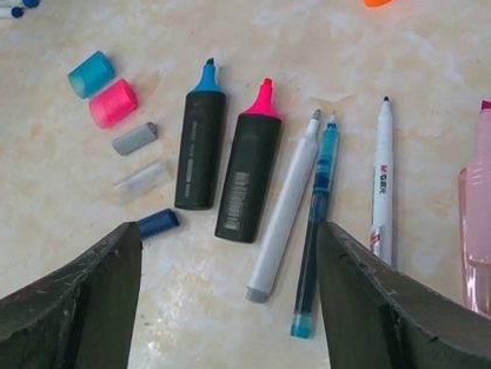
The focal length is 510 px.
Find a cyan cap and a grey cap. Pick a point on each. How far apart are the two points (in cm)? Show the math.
Cyan cap: pixel (91, 72), depth ≈ 38.1 cm
Grey cap: pixel (134, 137), depth ≈ 34.4 cm
Difference in the image plane ≈ 6.5 cm
Depth difference = 38.1 − 34.4 = 3.7 cm
Distance = √(difference in the image plane² + depth difference²) = √(6.5² + 3.7²) = 7.5 cm
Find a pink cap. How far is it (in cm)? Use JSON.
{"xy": [113, 101], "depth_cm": 35.9}
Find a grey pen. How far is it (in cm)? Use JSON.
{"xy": [286, 209], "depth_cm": 27.6}
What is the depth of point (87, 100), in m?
0.39
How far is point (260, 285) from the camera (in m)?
0.27
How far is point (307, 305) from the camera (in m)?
0.26
